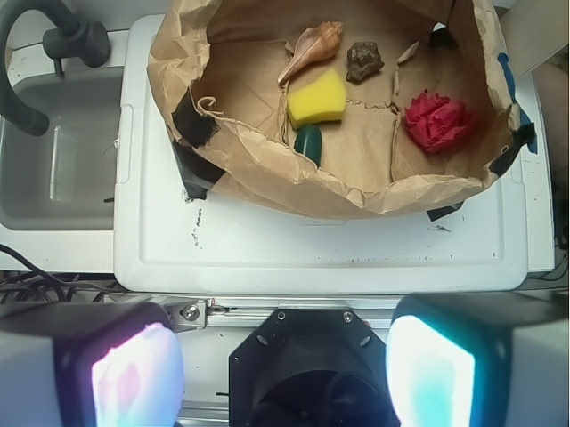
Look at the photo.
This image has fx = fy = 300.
sensor-to-shell near x=314, y=49 distance	11 in
the grey sink near x=53, y=151 depth estimate	15 in
